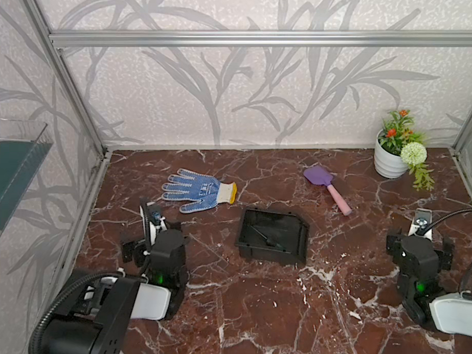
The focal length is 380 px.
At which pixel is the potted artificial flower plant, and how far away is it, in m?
(402, 149), 1.038 m
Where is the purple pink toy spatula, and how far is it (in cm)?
(315, 173), 116.9 cm
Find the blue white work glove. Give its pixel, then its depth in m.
(201, 192), 1.117 m
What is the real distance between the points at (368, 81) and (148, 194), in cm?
72.9
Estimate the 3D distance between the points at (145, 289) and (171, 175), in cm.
59.7
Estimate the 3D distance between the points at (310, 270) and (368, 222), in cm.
22.8
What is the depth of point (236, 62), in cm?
104.2
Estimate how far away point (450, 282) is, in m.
0.940
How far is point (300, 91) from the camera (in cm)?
112.3
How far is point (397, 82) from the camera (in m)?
1.097
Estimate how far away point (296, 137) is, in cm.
125.5
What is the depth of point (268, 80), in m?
1.090
